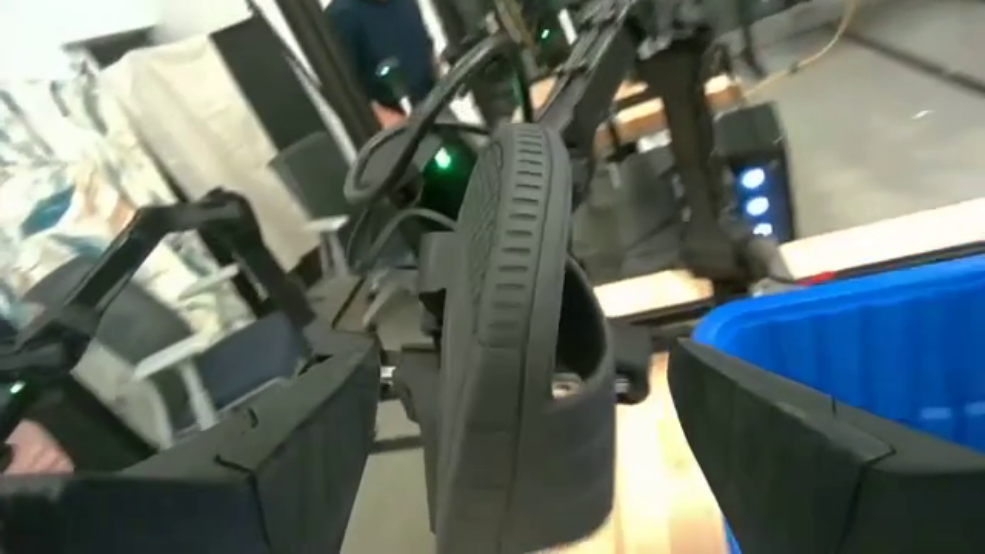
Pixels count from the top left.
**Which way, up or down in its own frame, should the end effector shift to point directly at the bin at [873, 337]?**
Down

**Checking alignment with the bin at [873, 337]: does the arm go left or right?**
Right

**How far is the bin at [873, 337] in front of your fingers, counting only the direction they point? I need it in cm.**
Approx. 25.8 centimeters

